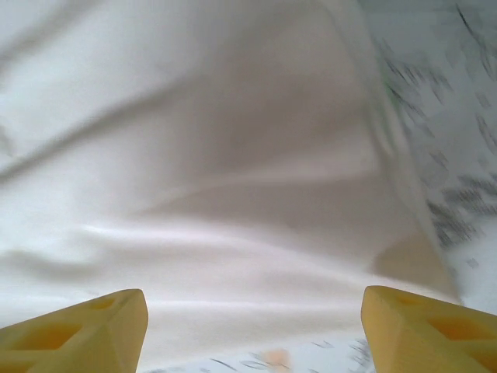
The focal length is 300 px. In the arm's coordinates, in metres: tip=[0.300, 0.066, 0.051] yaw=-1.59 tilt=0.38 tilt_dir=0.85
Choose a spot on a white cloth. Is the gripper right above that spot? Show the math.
White cloth: at (192, 158)
Spot straight below the gripper: (281, 247)
Error right in the image ≈ -0.041 m
Error up in the image ≈ 0.039 m
Image right, in the arm's axes = (cos(yaw), sin(yaw)) = (cos(-1.59), sin(-1.59)) = (-0.019, -1.000)
Image up, in the arm's axes = (-sin(yaw), cos(yaw)) = (1.000, -0.019)
Move = error right × image right + error up × image up = -0.041 × (-0.019, -1.000) + 0.039 × (1.000, -0.019) = (0.040, 0.040) m
Goal = tip + move = (0.300, 0.066) + (0.040, 0.040) = (0.340, 0.106) m
Distance to move = √(0.040² + 0.040²) = 0.057 m
Lined up (within 0.02 m)? 0.057 ≥ 0.02, so no
